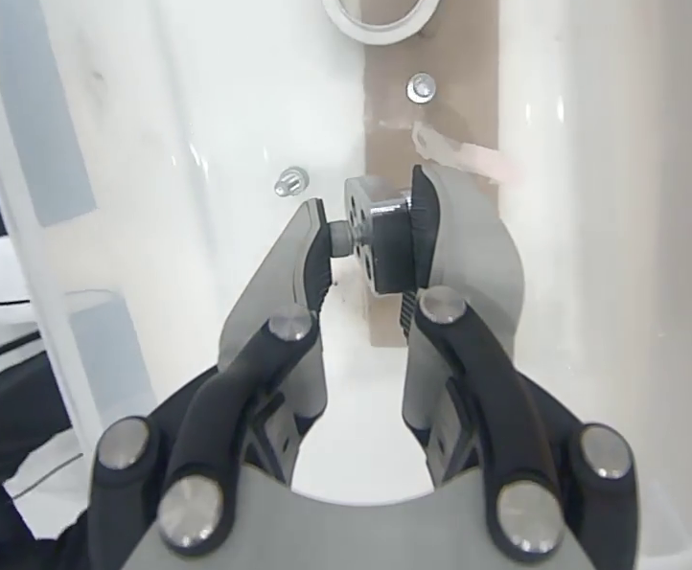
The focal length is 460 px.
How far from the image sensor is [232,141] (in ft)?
0.686

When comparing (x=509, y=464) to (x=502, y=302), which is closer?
(x=509, y=464)

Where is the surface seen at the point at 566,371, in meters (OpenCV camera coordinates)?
(0.113, 0.042, 0.237)

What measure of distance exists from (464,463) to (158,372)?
22.3cm

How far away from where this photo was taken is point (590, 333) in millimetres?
227

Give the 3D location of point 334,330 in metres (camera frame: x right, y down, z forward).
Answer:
(-0.003, 0.022, 0.242)

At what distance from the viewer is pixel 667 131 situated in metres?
0.183

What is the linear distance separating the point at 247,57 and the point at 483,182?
0.400 ft

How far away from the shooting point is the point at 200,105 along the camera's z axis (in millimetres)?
204

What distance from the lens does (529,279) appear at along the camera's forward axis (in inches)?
8.67

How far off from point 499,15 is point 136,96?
169 millimetres

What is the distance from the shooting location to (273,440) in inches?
3.38

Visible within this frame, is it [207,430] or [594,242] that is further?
[594,242]

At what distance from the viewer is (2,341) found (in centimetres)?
94.2

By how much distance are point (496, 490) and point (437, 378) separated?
0.026 meters

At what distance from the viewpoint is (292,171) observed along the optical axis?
0.209m

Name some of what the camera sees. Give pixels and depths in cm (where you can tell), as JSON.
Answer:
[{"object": "small silver bolt", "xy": [419, 85], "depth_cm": 18.8}, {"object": "small dark metal block", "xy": [375, 236]}]

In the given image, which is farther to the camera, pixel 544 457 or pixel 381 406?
pixel 381 406
